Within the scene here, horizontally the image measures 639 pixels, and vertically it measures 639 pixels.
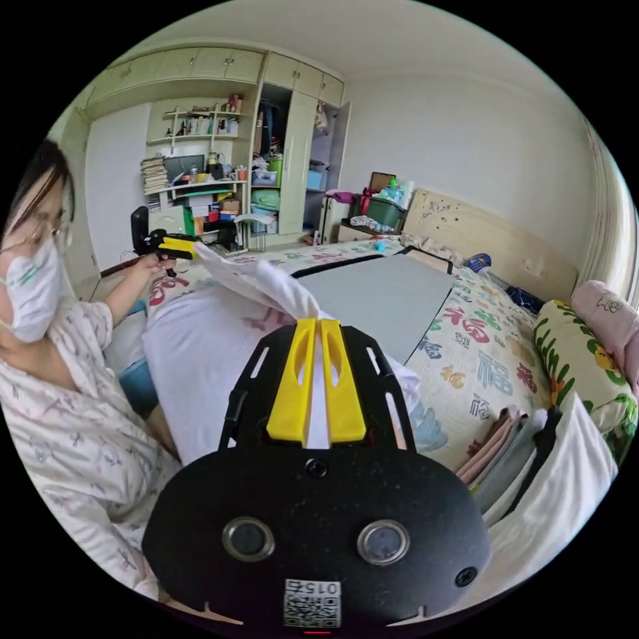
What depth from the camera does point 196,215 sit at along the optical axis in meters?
2.01

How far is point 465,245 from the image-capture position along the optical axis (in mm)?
1648

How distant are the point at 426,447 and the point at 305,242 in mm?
3219

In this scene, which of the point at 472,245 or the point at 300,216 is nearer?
the point at 472,245

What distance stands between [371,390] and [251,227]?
3047 millimetres

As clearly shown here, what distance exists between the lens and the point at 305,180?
242.7 cm

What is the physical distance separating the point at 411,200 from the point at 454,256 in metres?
1.02

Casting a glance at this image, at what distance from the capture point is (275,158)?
2044 millimetres

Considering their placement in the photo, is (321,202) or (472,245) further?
(321,202)

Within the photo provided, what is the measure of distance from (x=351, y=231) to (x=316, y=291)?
70.38 inches

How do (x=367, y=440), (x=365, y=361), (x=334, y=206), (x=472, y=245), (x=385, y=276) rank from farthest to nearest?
(x=334, y=206)
(x=472, y=245)
(x=385, y=276)
(x=365, y=361)
(x=367, y=440)

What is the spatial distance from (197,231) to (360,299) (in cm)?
264.7

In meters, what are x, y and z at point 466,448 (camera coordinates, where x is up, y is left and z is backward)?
(-0.262, -0.312, -0.270)

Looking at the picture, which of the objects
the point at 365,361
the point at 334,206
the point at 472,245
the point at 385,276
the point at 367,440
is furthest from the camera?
the point at 334,206

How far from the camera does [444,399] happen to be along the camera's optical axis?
1.212ft

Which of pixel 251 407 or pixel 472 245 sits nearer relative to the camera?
pixel 251 407

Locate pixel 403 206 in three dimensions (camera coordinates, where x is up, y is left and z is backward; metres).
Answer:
(1.470, -1.081, -1.977)

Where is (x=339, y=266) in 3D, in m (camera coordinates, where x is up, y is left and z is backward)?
(0.281, -0.104, -0.910)

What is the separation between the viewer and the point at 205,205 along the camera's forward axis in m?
2.03

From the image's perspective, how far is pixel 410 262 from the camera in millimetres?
1235

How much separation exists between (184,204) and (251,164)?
1.02 meters

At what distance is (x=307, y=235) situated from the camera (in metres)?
3.06

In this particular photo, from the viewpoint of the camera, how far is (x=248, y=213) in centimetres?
225.8
